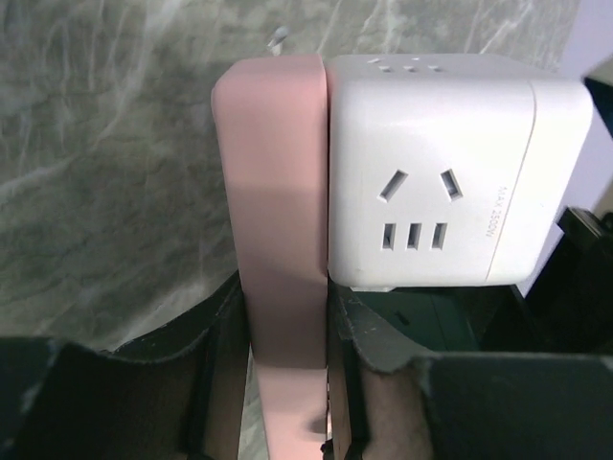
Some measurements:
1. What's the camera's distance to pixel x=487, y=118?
3.4in.
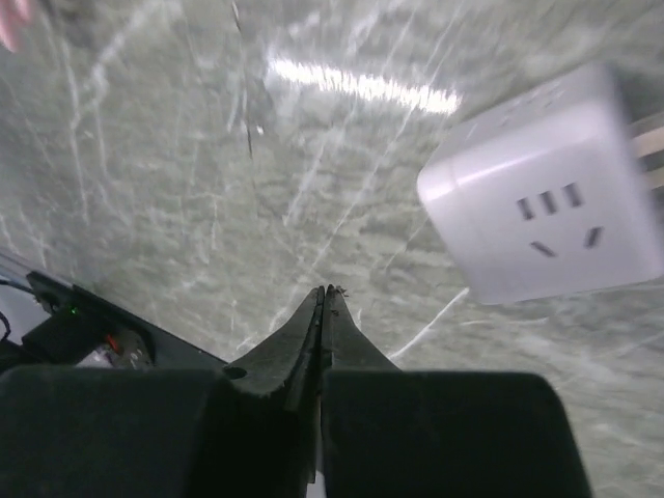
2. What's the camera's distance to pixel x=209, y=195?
10.6in.
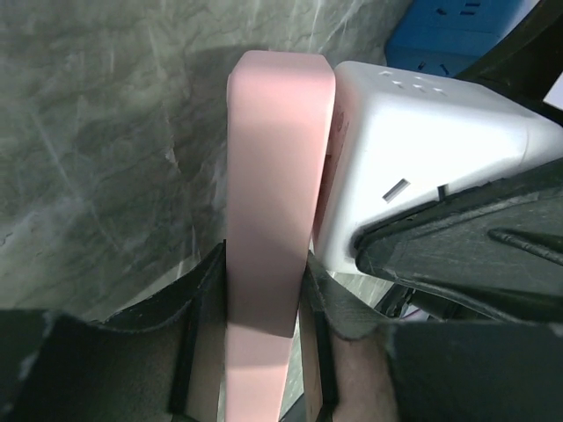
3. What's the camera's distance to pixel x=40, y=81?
3.4in.
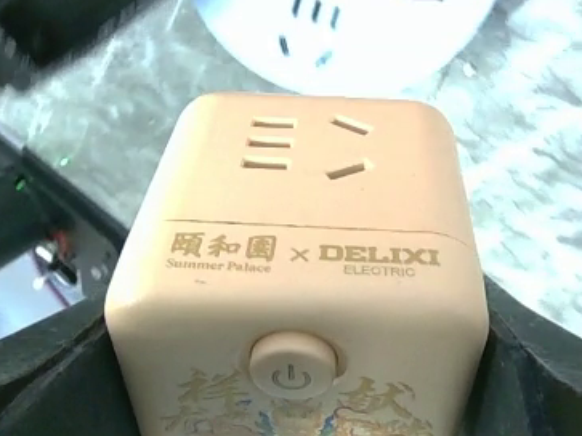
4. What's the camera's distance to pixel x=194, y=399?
4.1in.
